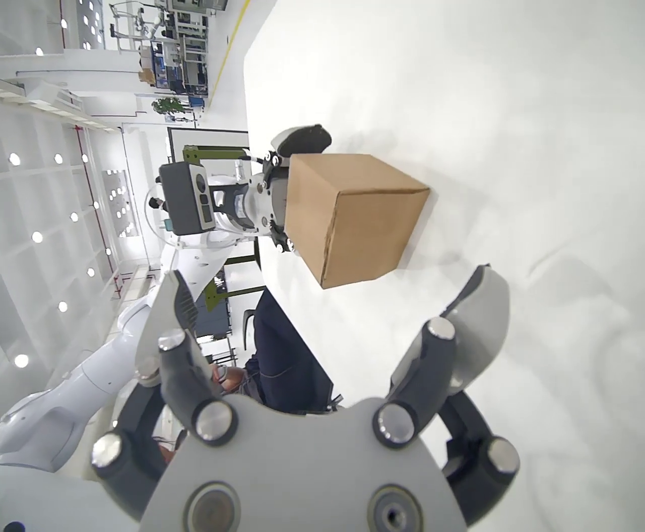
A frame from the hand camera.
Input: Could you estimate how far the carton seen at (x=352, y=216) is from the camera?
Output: Roughly 164 mm.
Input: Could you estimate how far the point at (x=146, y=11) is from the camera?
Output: Roughly 3561 mm.
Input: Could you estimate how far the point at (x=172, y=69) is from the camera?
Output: Roughly 4524 mm.
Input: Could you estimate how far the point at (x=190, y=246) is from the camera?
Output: Roughly 374 mm.
